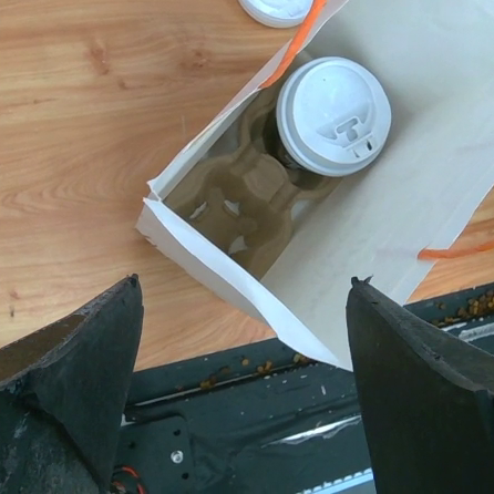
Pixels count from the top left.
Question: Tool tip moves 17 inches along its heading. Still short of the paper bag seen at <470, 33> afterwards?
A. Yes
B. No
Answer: B.

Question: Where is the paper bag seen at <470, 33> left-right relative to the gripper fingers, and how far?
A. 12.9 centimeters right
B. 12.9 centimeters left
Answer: A.

